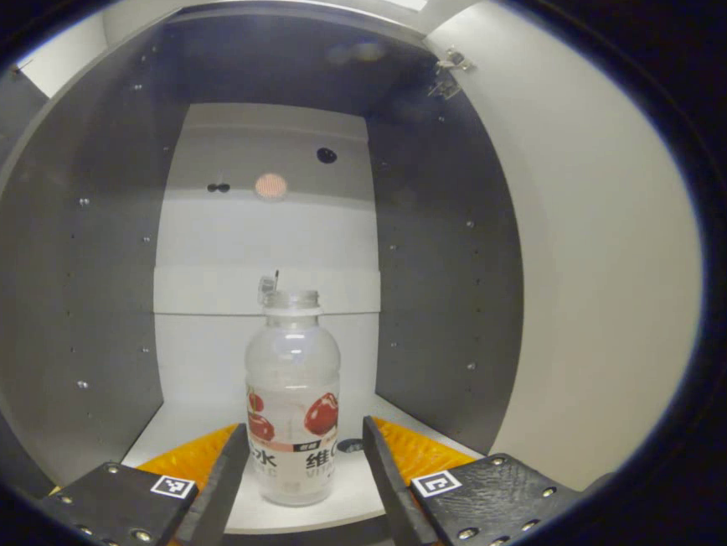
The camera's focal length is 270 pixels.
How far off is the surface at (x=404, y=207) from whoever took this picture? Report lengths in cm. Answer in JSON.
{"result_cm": 38.6}
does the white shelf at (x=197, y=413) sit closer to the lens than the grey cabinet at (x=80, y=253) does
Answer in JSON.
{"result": false}
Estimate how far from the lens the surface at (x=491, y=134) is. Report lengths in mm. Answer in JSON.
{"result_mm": 209}
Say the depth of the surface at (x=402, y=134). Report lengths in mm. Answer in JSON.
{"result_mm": 372}
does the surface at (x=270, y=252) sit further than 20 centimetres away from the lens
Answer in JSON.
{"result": true}
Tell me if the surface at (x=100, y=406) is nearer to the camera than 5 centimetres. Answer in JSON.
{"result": false}
